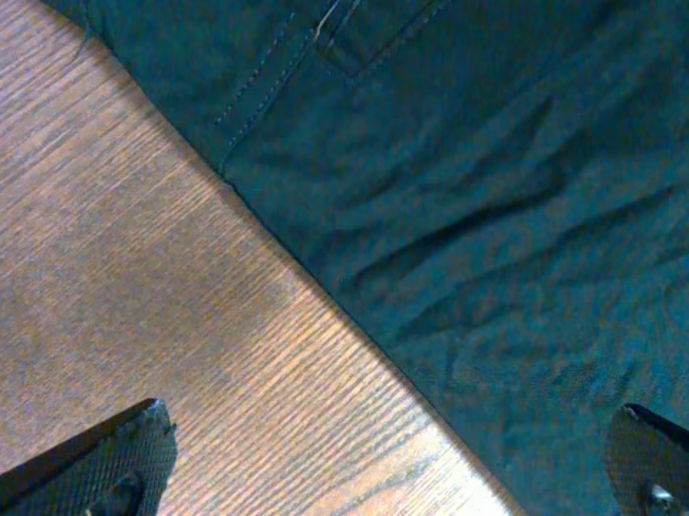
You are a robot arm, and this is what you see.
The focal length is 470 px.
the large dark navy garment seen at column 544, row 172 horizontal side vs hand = right
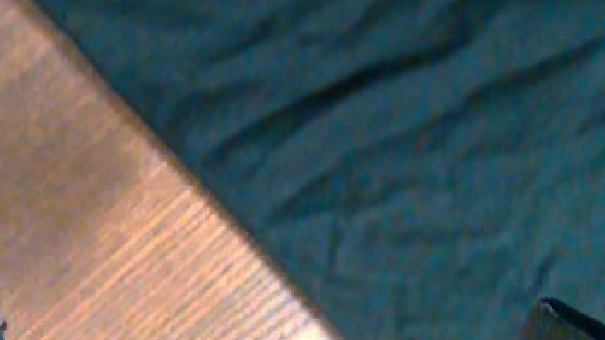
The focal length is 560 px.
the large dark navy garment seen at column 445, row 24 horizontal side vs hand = right
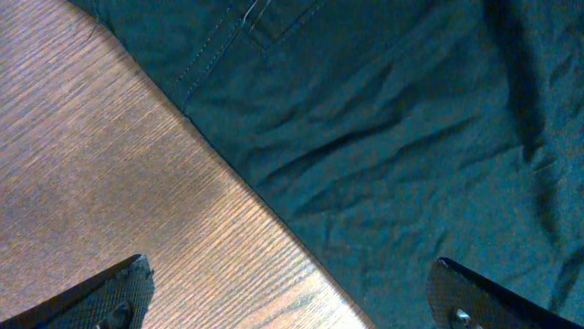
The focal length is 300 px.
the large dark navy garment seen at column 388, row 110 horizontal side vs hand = right
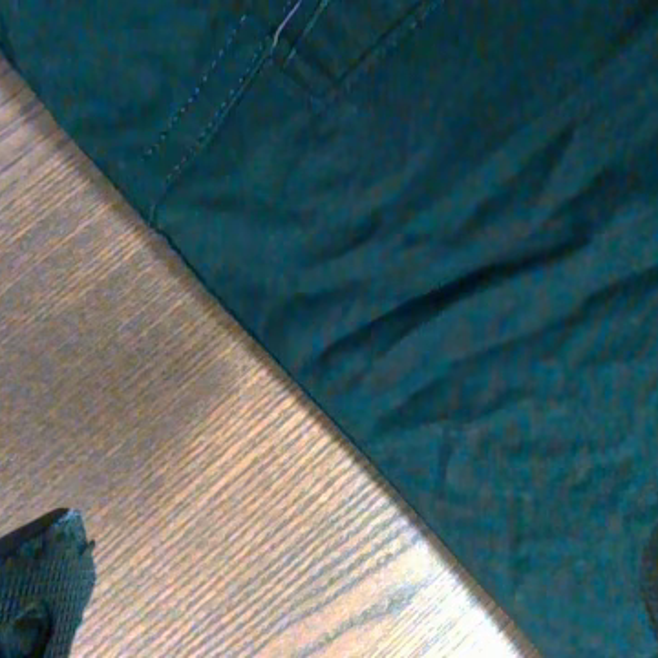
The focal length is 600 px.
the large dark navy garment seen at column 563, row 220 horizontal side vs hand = right
